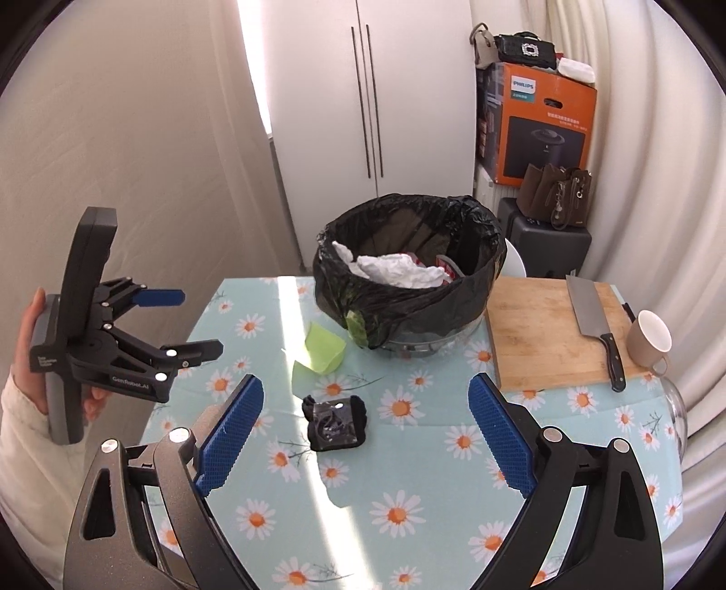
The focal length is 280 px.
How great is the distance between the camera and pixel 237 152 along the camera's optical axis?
0.936m

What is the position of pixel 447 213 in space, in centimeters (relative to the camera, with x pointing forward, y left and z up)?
(41.9, -13.7, 14.1)

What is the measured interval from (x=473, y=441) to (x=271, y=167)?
140.5cm

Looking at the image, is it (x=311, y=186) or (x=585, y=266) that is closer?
(x=585, y=266)

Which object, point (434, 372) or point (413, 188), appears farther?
point (413, 188)

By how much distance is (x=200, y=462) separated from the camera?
0.207ft

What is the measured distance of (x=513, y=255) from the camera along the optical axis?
0.544 m

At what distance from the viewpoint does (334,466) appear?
1.059 feet

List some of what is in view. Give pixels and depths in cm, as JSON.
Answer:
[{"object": "crumpled black wrapper", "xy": [336, 422], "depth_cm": 31.8}, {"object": "black-lined bin", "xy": [409, 277], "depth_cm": 35.1}, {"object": "daisy-print table", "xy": [409, 499], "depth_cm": 28.0}]

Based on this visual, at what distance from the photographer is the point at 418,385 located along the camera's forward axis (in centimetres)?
39.8

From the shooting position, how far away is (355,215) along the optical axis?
1.409 ft

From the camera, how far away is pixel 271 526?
0.855 feet

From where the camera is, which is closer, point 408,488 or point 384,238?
point 408,488

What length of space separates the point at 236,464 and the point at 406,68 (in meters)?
1.428

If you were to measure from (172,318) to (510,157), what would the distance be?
1321mm

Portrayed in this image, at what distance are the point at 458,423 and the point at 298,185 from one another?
4.528ft

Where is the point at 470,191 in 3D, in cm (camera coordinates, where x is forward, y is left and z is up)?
(128.2, -56.1, 56.9)

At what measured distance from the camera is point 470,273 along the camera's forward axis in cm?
44.8
